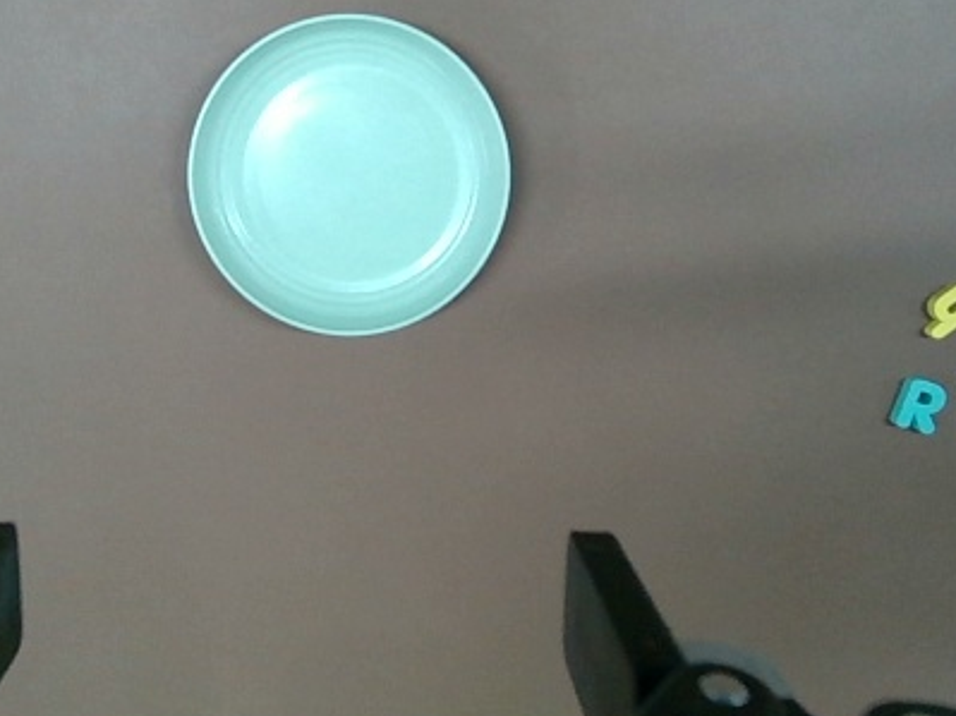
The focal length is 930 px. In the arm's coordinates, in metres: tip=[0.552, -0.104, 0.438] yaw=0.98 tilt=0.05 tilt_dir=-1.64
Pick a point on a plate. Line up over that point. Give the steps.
Plate: at (348, 180)
Going straight down, the gripper lands at: (368, 243)
Offset right in the image: about -0.012 m
Offset up in the image: about 0.041 m
Image right, in the arm's axes = (cos(yaw), sin(yaw)) = (cos(0.98), sin(0.98)) = (0.557, 0.830)
Image up, in the arm's axes = (-sin(yaw), cos(yaw)) = (-0.830, 0.557)
Move = offset right * image right + offset up * image up = -0.012 * (0.557, 0.830) + 0.041 * (-0.830, 0.557) = (-0.041, 0.013) m
Target = tip + move = (0.552, -0.104) + (-0.041, 0.013) = (0.511, -0.091) m
Length of the move = sqrt((-0.041)^2 + 0.013^2) = 0.043 m
Lined up already (within 0.02 m)? 0.043 >= 0.02, so no
